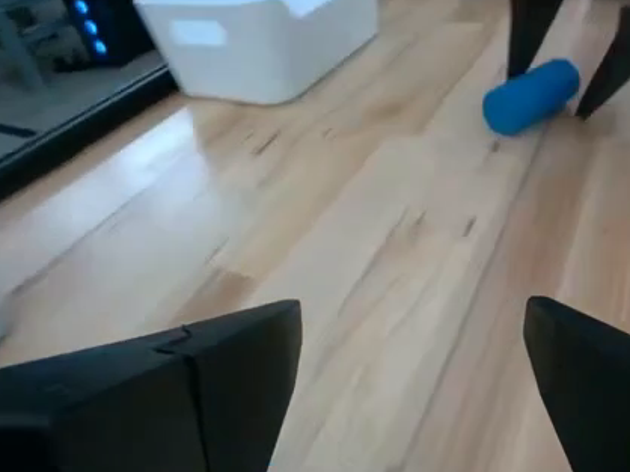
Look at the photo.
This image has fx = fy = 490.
Operator: What does the blue cylinder measure across? Answer in a sentence.
Robot: It measures about 0.033 metres.
Operator: Camera-to-blue cylinder range? Answer in a sentence.
Robot: Its depth is about 0.303 metres.
